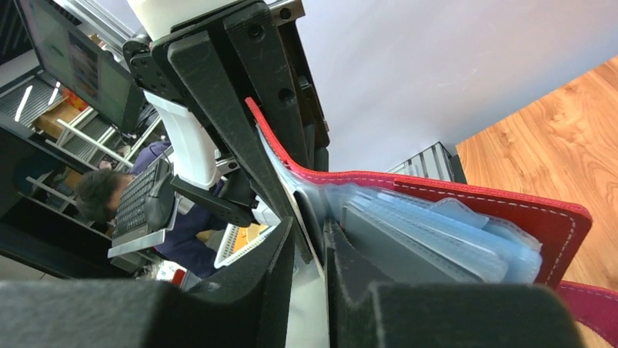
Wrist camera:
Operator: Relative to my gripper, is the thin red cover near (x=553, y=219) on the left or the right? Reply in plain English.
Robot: Easy: right.
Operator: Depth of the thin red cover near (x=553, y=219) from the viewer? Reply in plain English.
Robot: The camera is 12.3 centimetres from the thin red cover near (x=553, y=219).
